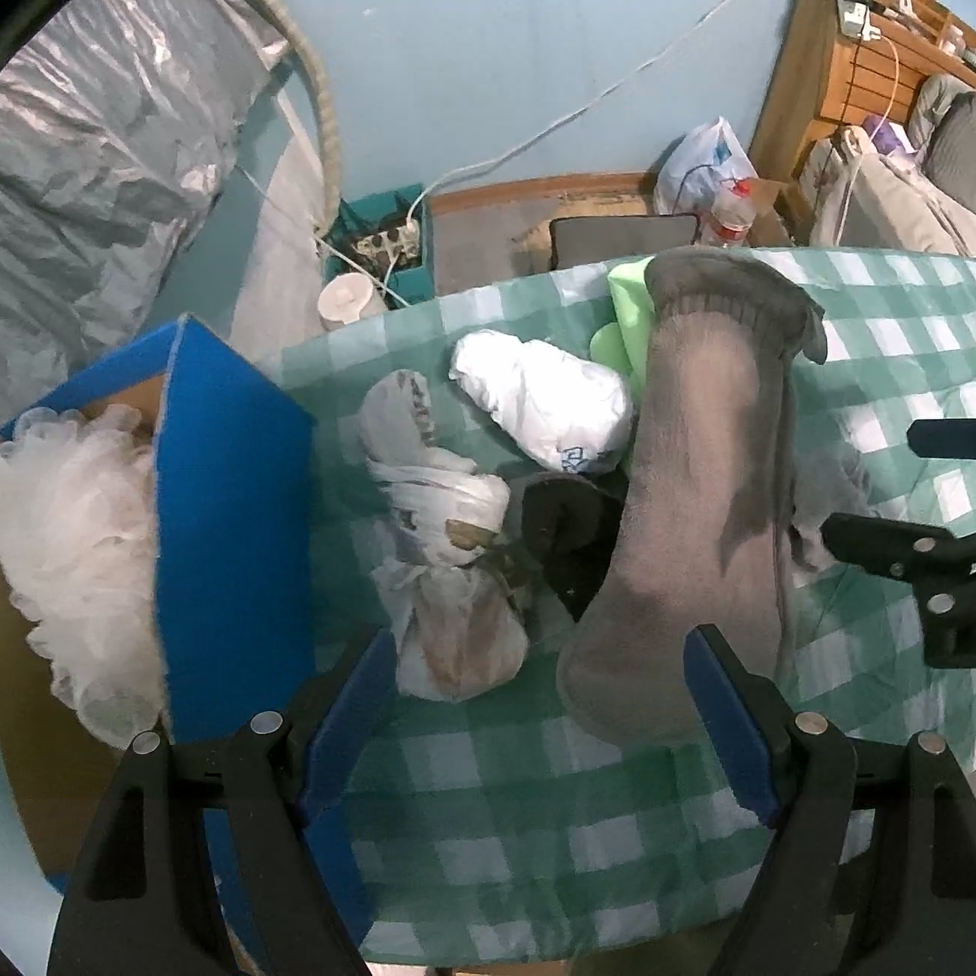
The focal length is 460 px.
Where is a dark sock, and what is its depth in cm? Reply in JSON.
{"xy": [570, 525], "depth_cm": 18.0}
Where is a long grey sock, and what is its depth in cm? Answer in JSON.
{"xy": [698, 480], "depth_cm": 15.4}
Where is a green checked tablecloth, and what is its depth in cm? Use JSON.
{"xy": [540, 787], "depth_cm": 18.8}
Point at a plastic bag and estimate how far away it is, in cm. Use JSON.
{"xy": [704, 165], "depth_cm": 84.5}
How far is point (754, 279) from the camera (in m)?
0.161
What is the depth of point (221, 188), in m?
0.309
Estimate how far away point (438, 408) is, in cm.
23.0
